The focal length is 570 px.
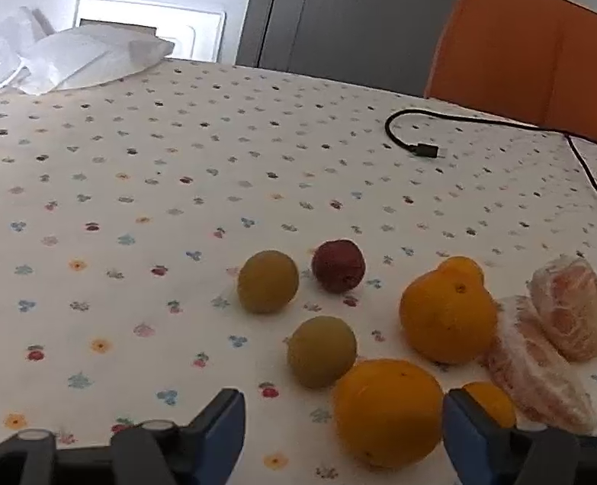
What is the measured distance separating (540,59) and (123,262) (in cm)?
76.5

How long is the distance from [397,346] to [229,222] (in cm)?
11.0

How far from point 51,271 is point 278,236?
0.117 m

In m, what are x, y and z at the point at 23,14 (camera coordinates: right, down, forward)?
(-0.771, -0.632, 1.349)

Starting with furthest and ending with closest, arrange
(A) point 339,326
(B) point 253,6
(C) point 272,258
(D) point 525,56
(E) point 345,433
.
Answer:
1. (B) point 253,6
2. (D) point 525,56
3. (C) point 272,258
4. (A) point 339,326
5. (E) point 345,433

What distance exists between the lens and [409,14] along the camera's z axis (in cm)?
169.0

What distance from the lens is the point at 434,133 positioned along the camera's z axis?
493 millimetres

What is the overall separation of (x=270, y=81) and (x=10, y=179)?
284mm

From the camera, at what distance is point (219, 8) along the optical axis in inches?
63.73

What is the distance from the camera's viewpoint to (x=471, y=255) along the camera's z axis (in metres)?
0.322

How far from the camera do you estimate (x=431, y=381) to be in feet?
0.604

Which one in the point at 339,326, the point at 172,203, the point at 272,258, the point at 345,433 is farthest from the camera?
the point at 172,203

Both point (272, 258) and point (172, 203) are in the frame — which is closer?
point (272, 258)

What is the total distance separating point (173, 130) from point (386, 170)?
151 mm

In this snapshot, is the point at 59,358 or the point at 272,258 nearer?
the point at 59,358

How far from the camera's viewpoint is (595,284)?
0.797 ft

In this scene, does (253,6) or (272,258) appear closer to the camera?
(272,258)

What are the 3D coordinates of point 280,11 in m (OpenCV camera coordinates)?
(-0.065, -0.704, 1.637)

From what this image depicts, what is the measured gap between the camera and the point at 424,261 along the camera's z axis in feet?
1.006

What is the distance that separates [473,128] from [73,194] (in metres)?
0.399

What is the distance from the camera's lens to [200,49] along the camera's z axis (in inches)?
65.25

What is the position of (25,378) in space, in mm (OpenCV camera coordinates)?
(-98, 47, 182)

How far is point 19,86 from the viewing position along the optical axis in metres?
0.376
